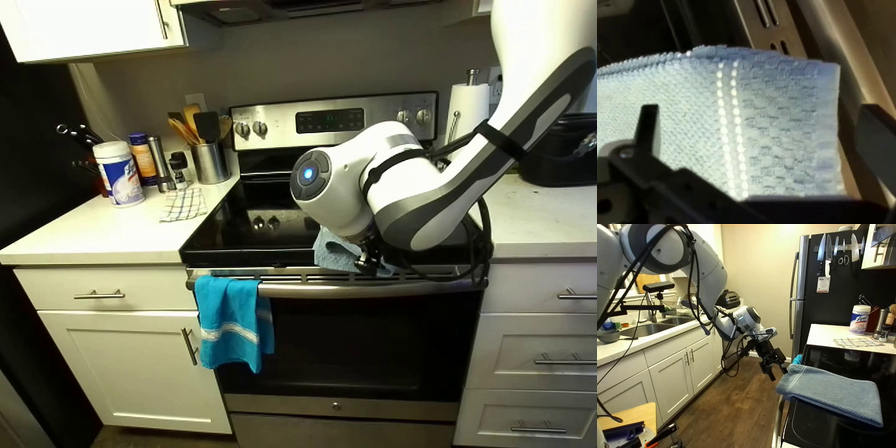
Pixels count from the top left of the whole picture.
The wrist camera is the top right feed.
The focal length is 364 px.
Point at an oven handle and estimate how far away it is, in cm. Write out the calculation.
Position in the image: (834, 20)
Endpoints: (807, 22), (844, 4)
Apparent size = √((844 - 807)² + (22 - 4)²) = 41 px
True size ≈ 2.8 cm
Depth = focal length × true size / apparent size = 364 × 2.8 / 41 = 24.9 cm
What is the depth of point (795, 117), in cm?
19.5
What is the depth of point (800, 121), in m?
0.194
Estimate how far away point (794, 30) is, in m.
0.307
